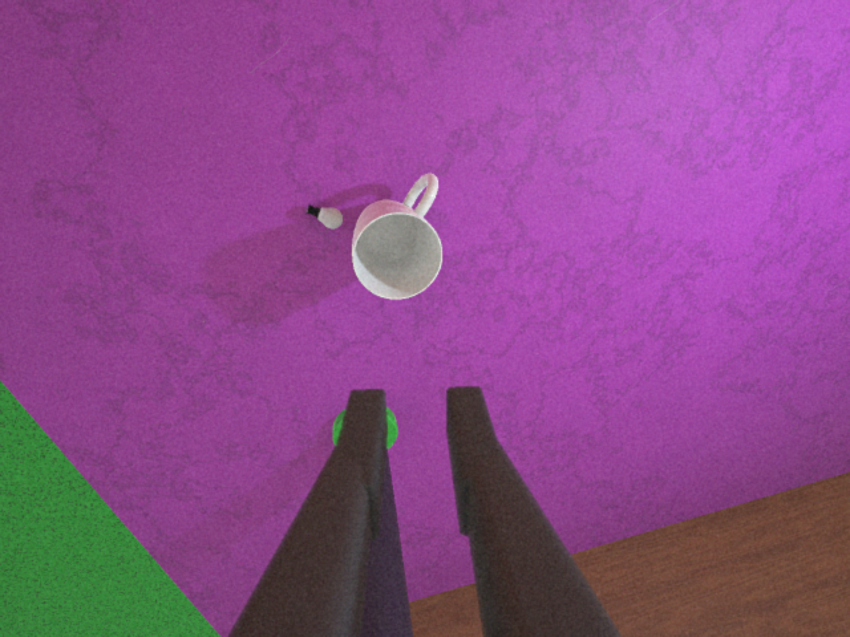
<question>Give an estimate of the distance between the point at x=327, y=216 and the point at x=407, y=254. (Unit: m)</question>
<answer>about 0.09 meters</answer>
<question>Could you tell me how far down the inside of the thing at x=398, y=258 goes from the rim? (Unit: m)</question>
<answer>about 0.09 meters</answer>
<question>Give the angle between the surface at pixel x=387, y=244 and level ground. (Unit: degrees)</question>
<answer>about 0 degrees</answer>
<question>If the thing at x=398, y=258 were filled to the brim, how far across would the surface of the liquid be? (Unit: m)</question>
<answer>about 0.08 meters</answer>
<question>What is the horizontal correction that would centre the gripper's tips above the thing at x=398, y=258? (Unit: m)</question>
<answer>about 0.06 meters</answer>
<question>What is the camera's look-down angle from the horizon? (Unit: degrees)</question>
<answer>about 60 degrees</answer>
